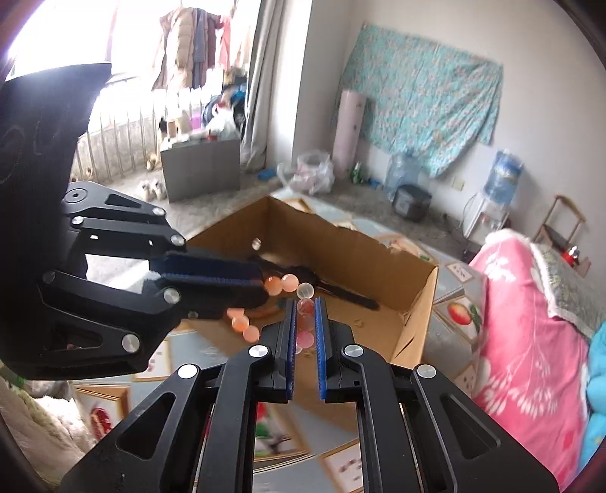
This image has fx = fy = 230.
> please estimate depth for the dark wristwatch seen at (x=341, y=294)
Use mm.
about 384 mm
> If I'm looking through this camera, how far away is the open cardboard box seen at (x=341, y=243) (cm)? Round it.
about 38 cm
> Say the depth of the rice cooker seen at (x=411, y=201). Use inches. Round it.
about 59 in
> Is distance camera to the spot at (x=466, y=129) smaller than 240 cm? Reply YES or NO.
YES
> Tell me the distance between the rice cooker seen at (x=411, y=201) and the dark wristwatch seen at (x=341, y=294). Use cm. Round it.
about 137 cm
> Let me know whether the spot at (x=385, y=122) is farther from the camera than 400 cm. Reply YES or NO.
NO
